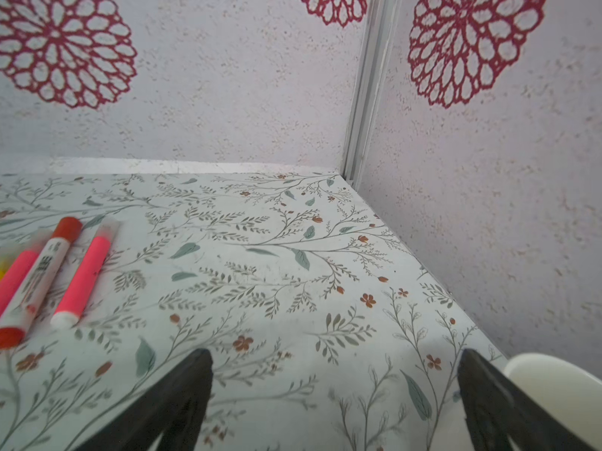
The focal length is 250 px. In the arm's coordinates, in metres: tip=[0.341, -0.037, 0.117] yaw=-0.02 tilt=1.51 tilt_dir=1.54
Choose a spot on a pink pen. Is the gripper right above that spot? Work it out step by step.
Pink pen: pixel (71, 307)
Going straight down, the gripper lands: below the image
Gap right in the image ≈ -0.194 m
Gap up in the image ≈ 0.082 m
Image right, in the arm's axes = (cos(yaw), sin(yaw)) = (cos(-0.02), sin(-0.02)) = (1.000, -0.020)
Image up, in the arm's axes = (-sin(yaw), cos(yaw)) = (0.020, 1.000)
Move = gap right × image right + gap up × image up = -0.194 × (1.000, -0.020) + 0.082 × (0.020, 1.000) = (-0.192, 0.086) m
Target = tip + move = (0.341, -0.037) + (-0.192, 0.086) = (0.149, 0.049) m
Distance to move = √((-0.192)² + 0.086²) = 0.210 m
Lined up (within 0.02 m)? 0.210 ≥ 0.02, so no
